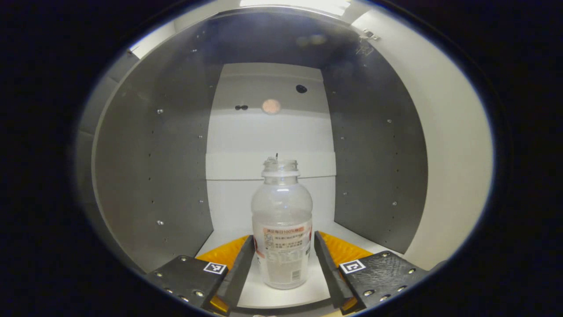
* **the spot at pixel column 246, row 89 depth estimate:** 37.9 cm
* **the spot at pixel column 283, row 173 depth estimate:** 13.5 cm
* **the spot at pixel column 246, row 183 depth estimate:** 34.3 cm
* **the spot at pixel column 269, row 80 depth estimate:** 39.6 cm
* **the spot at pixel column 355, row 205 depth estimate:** 28.5 cm
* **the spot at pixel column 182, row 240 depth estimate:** 15.7 cm
